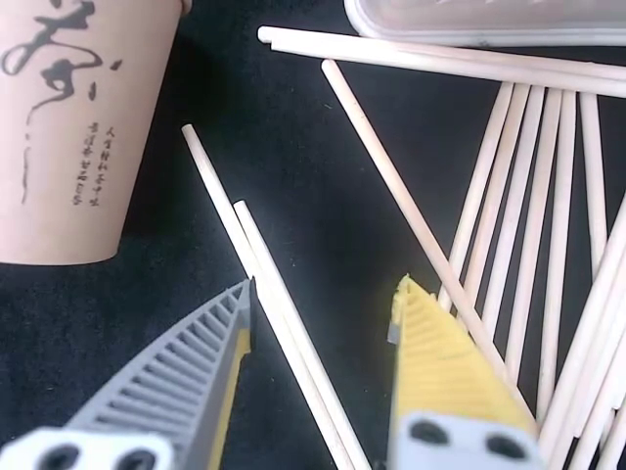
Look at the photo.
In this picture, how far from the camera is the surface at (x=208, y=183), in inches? Approximately 7 inches.
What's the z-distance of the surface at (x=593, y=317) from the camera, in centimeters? That's 17 centimeters.
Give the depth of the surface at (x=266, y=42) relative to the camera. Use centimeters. That's 18 centimeters.
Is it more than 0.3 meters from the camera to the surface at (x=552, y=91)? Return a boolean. False
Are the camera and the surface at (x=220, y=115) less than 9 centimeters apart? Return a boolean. False
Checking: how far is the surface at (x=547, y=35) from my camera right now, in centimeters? 16 centimeters from the camera.
